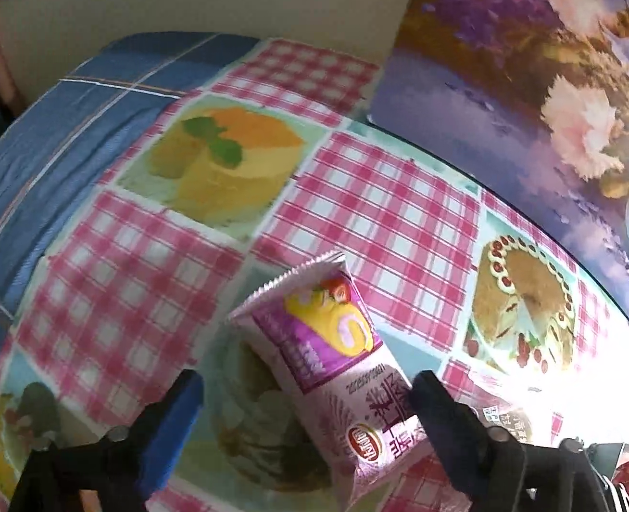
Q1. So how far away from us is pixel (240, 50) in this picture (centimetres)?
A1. 26.6 cm

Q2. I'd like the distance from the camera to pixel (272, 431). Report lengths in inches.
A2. 4.7 in

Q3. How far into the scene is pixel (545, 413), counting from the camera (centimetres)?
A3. 13.3 cm

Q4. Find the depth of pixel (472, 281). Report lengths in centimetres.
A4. 16.8 cm

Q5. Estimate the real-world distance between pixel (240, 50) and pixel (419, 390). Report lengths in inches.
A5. 13.8 in

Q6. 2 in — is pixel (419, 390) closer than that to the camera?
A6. no

